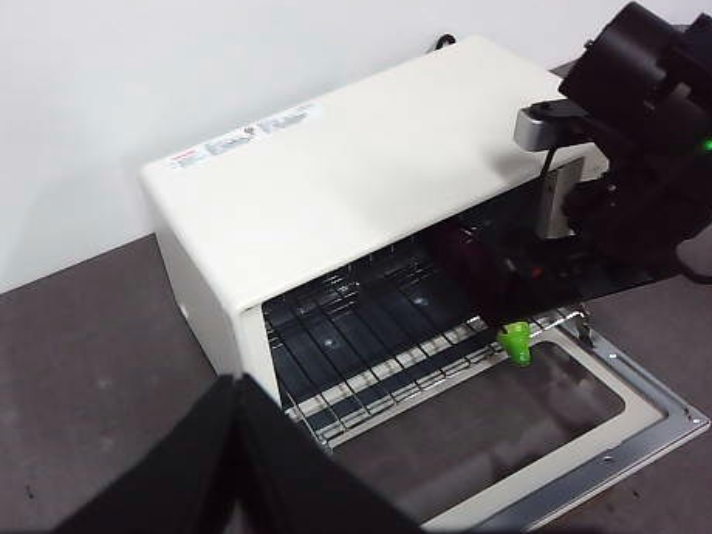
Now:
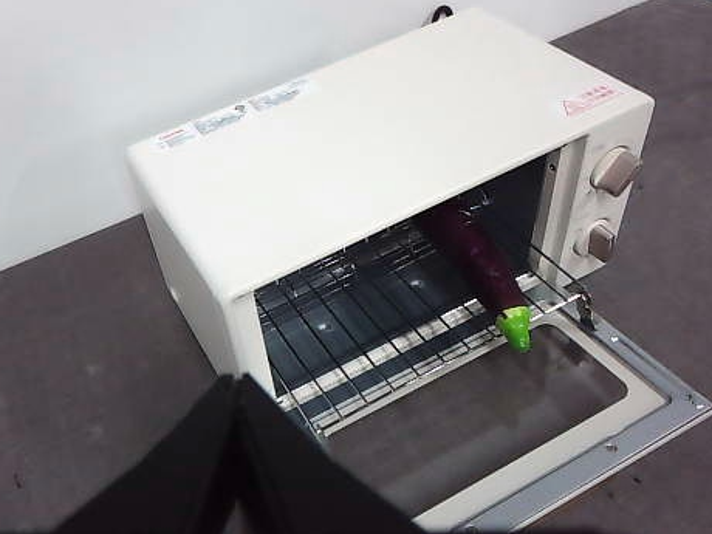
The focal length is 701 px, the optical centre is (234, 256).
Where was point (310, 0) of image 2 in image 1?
[316, 29]
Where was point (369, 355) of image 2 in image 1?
[373, 370]
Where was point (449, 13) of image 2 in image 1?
[452, 41]
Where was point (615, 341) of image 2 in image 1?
[613, 358]
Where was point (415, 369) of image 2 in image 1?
[418, 383]
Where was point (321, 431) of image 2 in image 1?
[326, 442]
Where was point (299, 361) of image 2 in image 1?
[305, 375]
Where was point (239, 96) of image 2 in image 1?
[248, 119]
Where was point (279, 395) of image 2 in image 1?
[285, 407]
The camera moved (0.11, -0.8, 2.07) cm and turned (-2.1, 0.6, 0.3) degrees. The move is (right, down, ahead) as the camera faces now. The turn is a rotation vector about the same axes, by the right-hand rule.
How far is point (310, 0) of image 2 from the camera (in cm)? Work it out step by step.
Match in image 1: (316, 29)
Lens distortion: small
Without the rotation = (316, 29) rotated by (2.1, -0.6, -0.3) degrees = (308, 0)
Disparity in x = 308 - 310 = -2 px, too small to triangulate
Depth ~ 79.5 cm
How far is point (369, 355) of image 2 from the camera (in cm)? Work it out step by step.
Match in image 1: (373, 370)
Lens distortion: small
Without the rotation = (373, 370) rotated by (2.1, -0.6, -0.3) degrees = (365, 343)
Disparity in y = 343 - 355 = -12 px
Pixels from centre = 343 - 256 = 87 px
Depth = (focal length * move down - pixels from centre * move ahead) / disparity = (701 * (-0.8) - 87 * 2.07) / (-12) = (-560.8 - 180.09) / (-12) = -740.89 / (-12) = 61.7 cm
